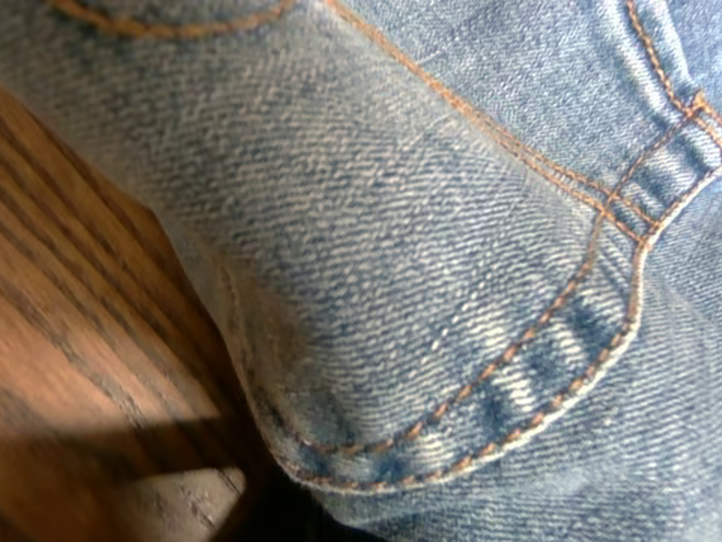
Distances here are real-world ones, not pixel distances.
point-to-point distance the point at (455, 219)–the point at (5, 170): 0.07 m.
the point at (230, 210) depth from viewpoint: 0.07 m.
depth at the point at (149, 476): 0.08 m.
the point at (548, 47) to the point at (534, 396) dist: 0.09 m.
